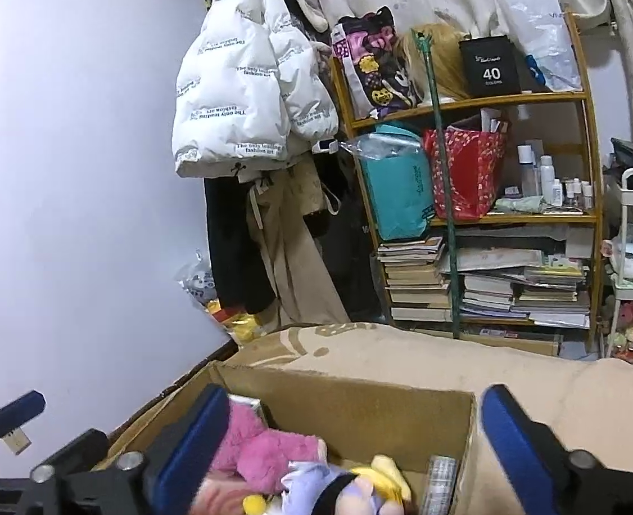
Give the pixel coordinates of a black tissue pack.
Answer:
(439, 488)

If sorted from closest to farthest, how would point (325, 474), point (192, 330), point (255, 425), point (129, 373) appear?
point (325, 474) < point (255, 425) < point (129, 373) < point (192, 330)

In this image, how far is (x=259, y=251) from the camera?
1.10 metres

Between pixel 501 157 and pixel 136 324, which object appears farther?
pixel 136 324

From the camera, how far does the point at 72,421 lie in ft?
2.85

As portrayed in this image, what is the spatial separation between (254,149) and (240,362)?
0.49 m

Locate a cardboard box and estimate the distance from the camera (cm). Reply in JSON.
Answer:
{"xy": [358, 403], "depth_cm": 24.1}

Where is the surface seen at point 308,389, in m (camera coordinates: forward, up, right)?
(0.261, -0.104, -0.008)

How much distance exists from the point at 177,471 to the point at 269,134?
809 millimetres

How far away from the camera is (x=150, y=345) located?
1.12 metres

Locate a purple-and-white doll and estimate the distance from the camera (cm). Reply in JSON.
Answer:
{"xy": [335, 505], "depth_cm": 15.3}

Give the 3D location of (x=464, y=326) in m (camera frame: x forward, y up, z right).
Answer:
(1.008, -0.213, 0.465)

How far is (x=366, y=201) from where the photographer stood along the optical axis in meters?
1.03

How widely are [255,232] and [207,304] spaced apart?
0.31 metres

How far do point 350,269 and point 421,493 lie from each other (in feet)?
3.14

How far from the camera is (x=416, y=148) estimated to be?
0.87 m

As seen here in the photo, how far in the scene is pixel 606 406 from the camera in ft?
0.76

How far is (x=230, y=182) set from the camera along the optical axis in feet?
3.35

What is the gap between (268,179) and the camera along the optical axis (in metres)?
1.04

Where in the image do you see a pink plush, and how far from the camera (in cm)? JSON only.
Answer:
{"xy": [262, 448], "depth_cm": 24.0}

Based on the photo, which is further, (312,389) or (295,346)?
(295,346)
